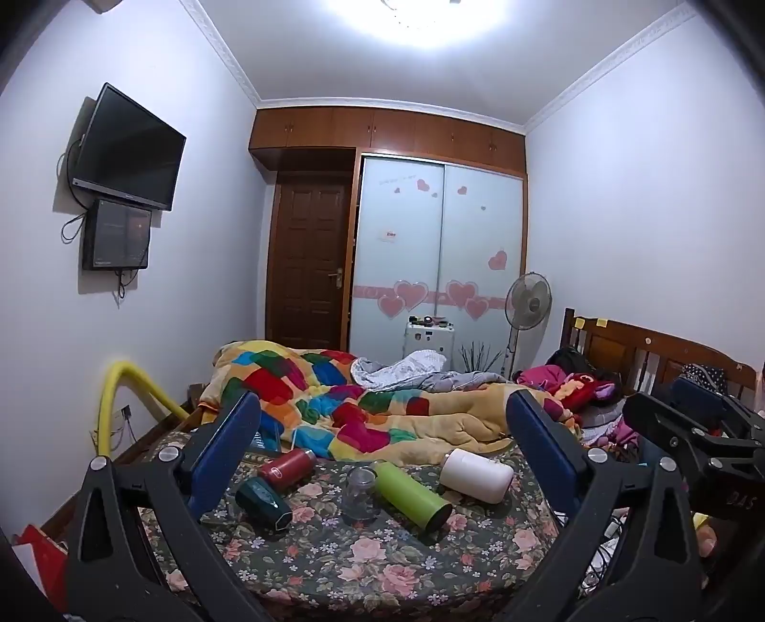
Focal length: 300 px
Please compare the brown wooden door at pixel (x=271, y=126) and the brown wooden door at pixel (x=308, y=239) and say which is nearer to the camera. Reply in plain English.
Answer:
The brown wooden door at pixel (x=271, y=126) is closer to the camera.
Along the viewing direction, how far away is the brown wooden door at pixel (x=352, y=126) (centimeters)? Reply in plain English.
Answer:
Maybe 222.7 cm.
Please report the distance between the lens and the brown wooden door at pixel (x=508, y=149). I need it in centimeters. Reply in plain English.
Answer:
It's roughly 230.5 cm from the lens.
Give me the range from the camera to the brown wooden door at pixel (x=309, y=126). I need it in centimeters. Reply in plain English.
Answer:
It's 220.9 cm away.
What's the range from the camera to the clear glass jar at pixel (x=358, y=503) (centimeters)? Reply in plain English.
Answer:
Roughly 42.2 cm.
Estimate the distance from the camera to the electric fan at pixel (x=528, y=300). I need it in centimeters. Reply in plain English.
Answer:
Somewhere near 192.3 cm.
